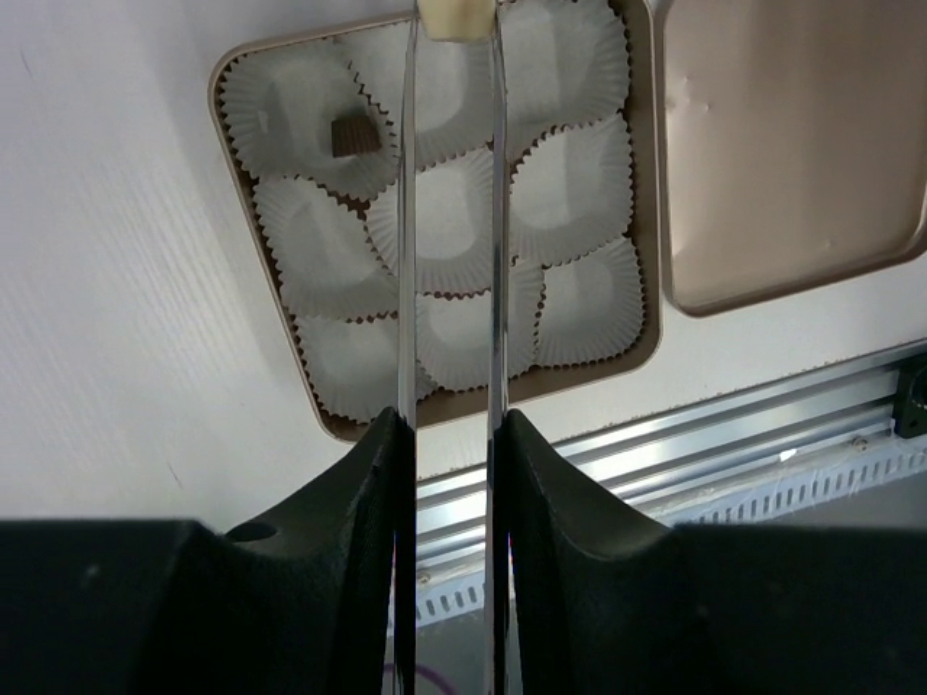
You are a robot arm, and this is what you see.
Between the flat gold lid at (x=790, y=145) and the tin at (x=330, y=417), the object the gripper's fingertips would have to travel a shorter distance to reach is the tin.
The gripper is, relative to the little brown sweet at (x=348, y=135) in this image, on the right.
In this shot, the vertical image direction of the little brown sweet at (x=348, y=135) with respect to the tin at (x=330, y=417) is up.
